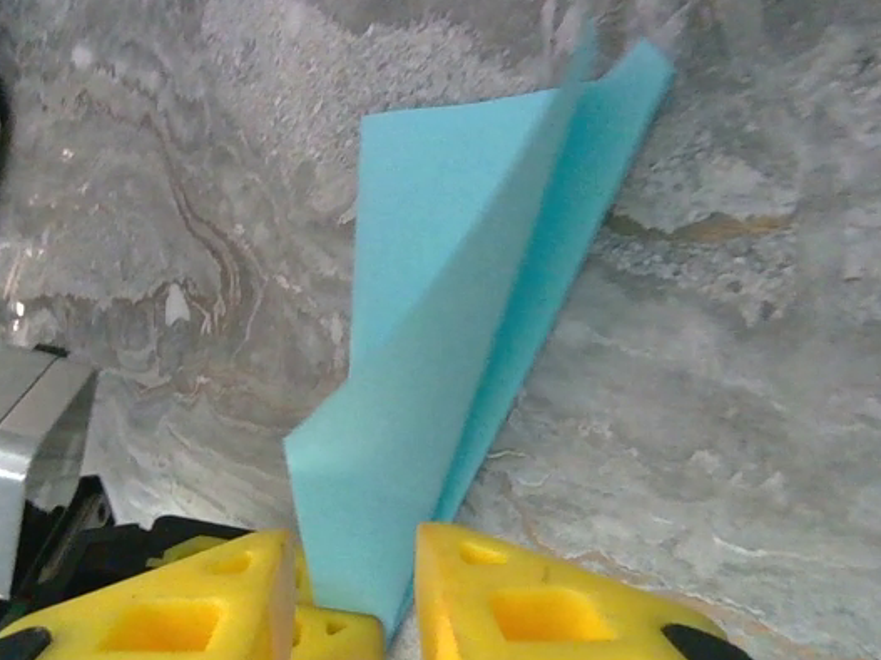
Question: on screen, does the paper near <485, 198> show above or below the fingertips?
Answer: above

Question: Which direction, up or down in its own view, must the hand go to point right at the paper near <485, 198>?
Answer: up

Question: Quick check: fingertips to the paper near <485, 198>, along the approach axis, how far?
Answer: 0.089 metres

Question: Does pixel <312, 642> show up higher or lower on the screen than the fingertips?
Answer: lower

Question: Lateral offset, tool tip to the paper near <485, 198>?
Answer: right 0.033 metres

